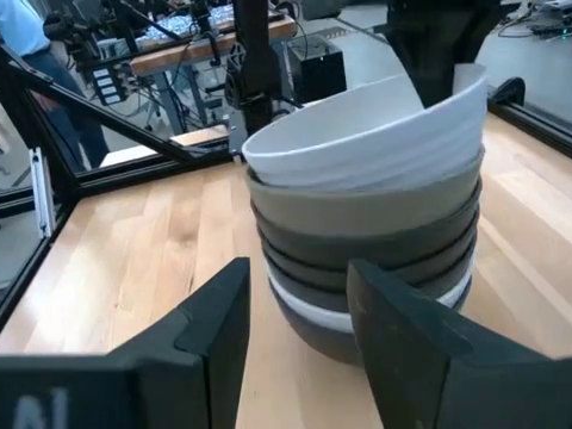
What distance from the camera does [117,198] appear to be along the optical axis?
66.2 cm

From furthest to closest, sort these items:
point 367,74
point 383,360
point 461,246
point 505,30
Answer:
point 505,30, point 367,74, point 461,246, point 383,360

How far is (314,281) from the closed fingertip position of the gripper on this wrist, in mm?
133

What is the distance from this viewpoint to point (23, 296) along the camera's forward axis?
0.49m

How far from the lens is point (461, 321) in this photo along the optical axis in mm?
71

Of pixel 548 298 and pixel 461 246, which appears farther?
pixel 548 298

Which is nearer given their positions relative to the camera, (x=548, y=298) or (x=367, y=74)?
(x=548, y=298)

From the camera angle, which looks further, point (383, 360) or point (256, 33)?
point (256, 33)

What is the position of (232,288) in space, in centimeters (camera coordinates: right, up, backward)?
(-1.1, -1.6, -8.2)

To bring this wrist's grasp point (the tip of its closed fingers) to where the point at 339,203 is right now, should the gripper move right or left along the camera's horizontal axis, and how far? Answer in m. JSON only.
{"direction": "right", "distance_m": 0.021}

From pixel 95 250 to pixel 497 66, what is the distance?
3.47m

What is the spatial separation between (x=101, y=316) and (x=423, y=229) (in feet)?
1.21

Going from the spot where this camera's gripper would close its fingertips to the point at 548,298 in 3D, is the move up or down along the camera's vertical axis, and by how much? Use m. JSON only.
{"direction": "down", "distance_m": 0.054}

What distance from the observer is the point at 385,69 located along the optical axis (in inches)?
131.42

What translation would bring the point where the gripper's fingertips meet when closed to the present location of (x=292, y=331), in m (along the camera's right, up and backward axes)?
(0.000, -0.091, -0.252)

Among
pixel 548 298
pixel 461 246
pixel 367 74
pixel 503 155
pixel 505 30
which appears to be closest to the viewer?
pixel 461 246

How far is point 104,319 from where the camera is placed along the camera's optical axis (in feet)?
1.38

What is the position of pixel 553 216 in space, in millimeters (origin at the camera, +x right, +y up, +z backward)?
(282, -2, -419)

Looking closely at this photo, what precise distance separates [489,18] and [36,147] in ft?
2.15

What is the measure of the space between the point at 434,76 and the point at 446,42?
0.02 metres

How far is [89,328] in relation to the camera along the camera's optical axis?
414 mm

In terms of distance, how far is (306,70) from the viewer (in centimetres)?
222.0

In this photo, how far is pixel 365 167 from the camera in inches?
7.73

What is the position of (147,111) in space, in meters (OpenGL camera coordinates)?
(-0.933, 0.691, -2.555)

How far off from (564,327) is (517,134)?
0.34m

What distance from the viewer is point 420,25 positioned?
24.8 cm

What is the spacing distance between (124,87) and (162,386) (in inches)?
84.80
